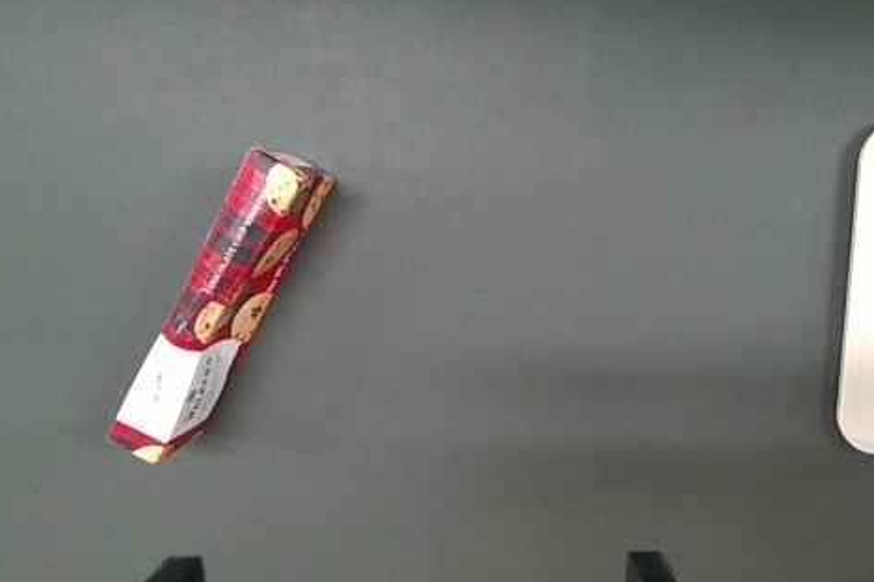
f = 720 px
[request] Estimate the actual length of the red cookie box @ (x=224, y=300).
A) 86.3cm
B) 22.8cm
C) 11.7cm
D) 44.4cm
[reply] B
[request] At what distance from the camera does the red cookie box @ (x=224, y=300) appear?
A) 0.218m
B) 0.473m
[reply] B
